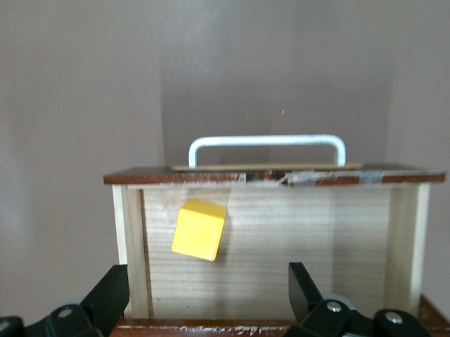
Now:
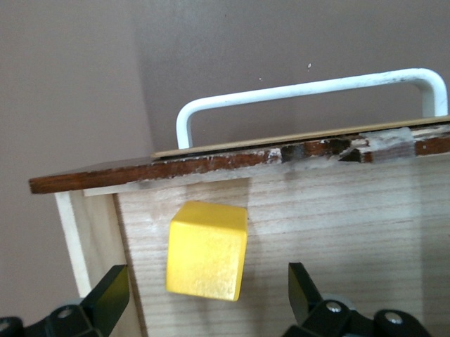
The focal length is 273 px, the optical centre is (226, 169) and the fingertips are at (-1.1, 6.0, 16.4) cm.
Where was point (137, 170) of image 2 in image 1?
[166, 177]
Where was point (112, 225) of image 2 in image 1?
[137, 208]
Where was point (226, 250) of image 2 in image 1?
[211, 229]
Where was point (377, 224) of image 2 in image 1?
[307, 225]
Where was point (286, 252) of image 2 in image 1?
[249, 238]
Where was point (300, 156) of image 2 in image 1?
[258, 179]
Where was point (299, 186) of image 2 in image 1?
[261, 196]
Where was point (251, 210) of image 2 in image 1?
[229, 208]
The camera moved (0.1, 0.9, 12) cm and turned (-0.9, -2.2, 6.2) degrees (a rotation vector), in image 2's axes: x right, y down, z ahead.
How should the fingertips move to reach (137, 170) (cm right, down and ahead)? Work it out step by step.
Match in image 1: (166, 177)
Lens distortion: small
Without the rotation = (166, 177) rotated by (0.9, 2.2, -6.2) degrees = (178, 178)
Disparity in x = 178 − 137 = 41 px
Pixels from centre = 178 − 226 = -48 px
Depth = (focal length × move right − pixels from centre × move ahead) ÷ disparity = (273 × 0.1 − (-48) × 12) ÷ 41 = (27.3 − (-576)) ÷ 41 = 603.3 ÷ 41 = 14.7 cm
Right of the camera = (x − centre x) × depth ÷ focal length = (137 − 226) × 14.7 ÷ 273 = -4.8 cm
Down from the camera = (y − centre y) × depth ÷ focal length = (170 − 169) × 14.7 ÷ 273 = 0.1 cm
From the fingertips = (right, down, depth) − fingertips = (-4.8, 0.1, 14.7) − (-1.1, 6.0, 16.4) = (-3.7, -5.9, -1.7) cm
Between the fingers? no
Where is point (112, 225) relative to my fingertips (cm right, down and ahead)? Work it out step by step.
Match in image 1: (137, 208)
Lens distortion: small
Without the rotation = (137, 208) rotated by (0.9, 2.2, -6.2) degrees = (153, 212)
Disparity in x = 153 − 112 = 41 px
Pixels from centre = 153 − 226 = -73 px
Depth = (focal length × move right − pixels from centre × move ahead) ÷ disparity = (273 × 0.1 − (-73) × 12) ÷ 41 = (27.3 − (-876)) ÷ 41 = 903.3 ÷ 41 = 22.0 cm
Right of the camera = (x − centre x) × depth ÷ focal length = (112 − 226) × 22.0 ÷ 273 = -9.2 cm
Down from the camera = (y − centre y) × depth ÷ focal length = (225 − 169) × 22.0 ÷ 273 = 4.5 cm
From the fingertips = (right, down, depth) − fingertips = (-9.2, 4.5, 22.0) − (-1.1, 6.0, 16.4) = (-8.1, -1.5, 5.6) cm
Between the fingers? no
